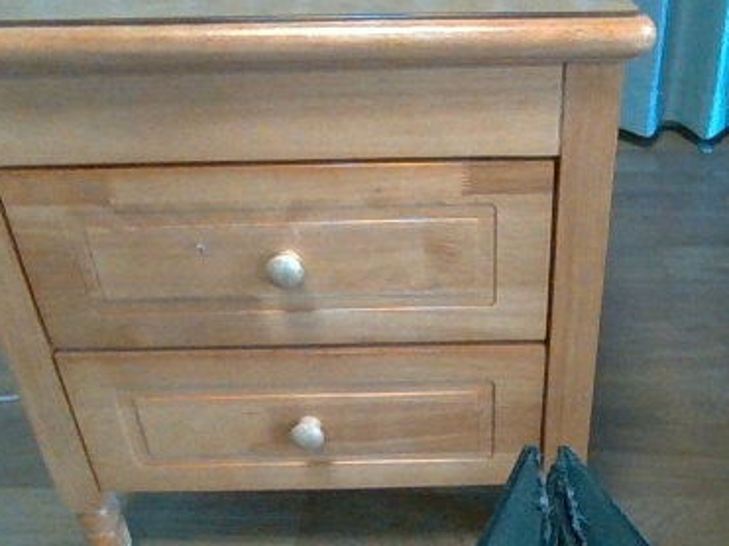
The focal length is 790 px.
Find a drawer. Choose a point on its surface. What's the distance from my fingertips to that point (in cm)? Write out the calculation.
Where the fingertips would meet: at (524, 464), depth: about 10.0 cm
Drawer: at (144, 258), depth: about 54.5 cm
Ahead = object depth - fingertip depth = 54.5 - 10.0 = 44.5 cm
Right of the fingertips: about -23.1 cm
Down from the fingertips: about -4.4 cm
Straight-line distance = sqrt(ahead^2 + right^2 + down^2) = sqrt(44.5^2 + (-23.1)^2 + (-4.4)^2) = 50.3 cm
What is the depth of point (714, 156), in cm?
164.0
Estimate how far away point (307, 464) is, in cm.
65.2
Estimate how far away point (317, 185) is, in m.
0.520
